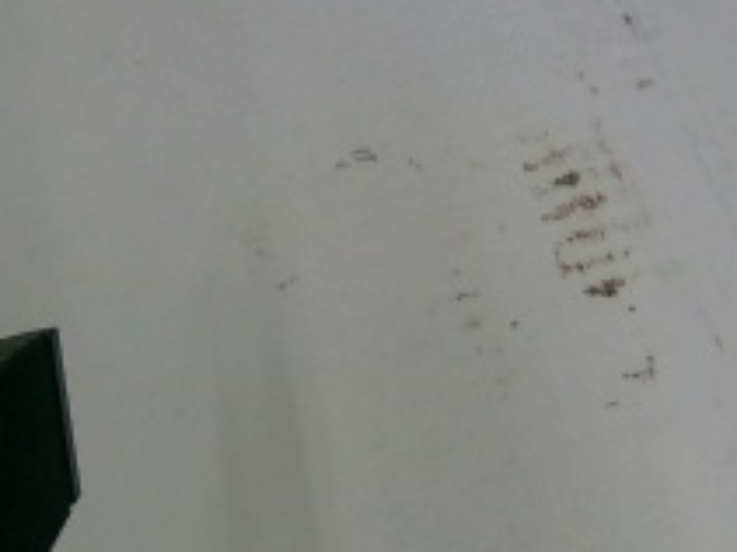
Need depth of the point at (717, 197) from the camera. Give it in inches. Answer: 12.2 inches
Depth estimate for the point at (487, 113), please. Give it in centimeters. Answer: 30.5 centimeters
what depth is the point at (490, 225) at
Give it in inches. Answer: 11.4 inches
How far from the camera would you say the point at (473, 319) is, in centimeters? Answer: 27.4 centimeters
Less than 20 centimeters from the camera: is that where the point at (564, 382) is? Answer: No
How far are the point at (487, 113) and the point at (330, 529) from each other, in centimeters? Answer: 17.0 centimeters
